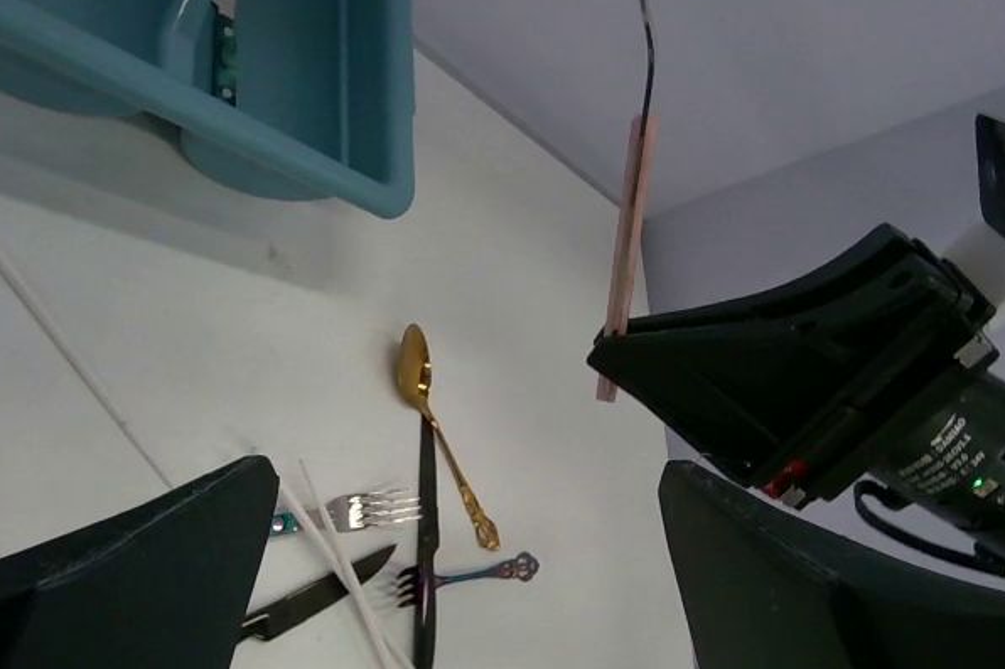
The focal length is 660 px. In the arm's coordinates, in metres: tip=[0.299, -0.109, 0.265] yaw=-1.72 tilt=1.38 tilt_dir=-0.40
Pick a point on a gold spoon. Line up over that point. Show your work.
Gold spoon: pixel (415, 366)
Going straight down, the gripper lands at: (35, 557)
Gap right in the picture ~ 0.207 m
Gap up in the picture ~ 0.162 m
Picture right, in the arm's axes = (cos(yaw), sin(yaw)) = (cos(-1.72), sin(-1.72)) = (-0.149, -0.989)
Picture up, in the arm's axes = (-sin(yaw), cos(yaw)) = (0.989, -0.149)
Move = gap right * picture right + gap up * picture up = 0.207 * (-0.149, -0.989) + 0.162 * (0.989, -0.149) = (0.129, -0.229) m
New position = tip + move = (0.299, -0.109) + (0.129, -0.229) = (0.428, -0.338) m
Distance to move = sqrt(0.129**2 + (-0.229)**2) = 0.263 m
Lined up before moving (within 0.02 m)? 0.263 >= 0.02, so no
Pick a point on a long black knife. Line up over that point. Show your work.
Long black knife: pixel (425, 538)
Going straight down, the gripper lands at: (35, 557)
Gap right in the picture ~ 0.250 m
Gap up in the picture ~ 0.043 m
Picture right, in the arm's axes = (cos(yaw), sin(yaw)) = (cos(-1.72), sin(-1.72)) = (-0.149, -0.989)
Picture up, in the arm's axes = (-sin(yaw), cos(yaw)) = (0.989, -0.149)
Move = gap right * picture right + gap up * picture up = 0.250 * (-0.149, -0.989) + 0.043 * (0.989, -0.149) = (0.005, -0.254) m
New position = tip + move = (0.299, -0.109) + (0.005, -0.254) = (0.304, -0.363) m
Distance to move = sqrt(0.005**2 + (-0.254)**2) = 0.254 m
Lined up before moving (within 0.02 m)? 0.254 >= 0.02, so no
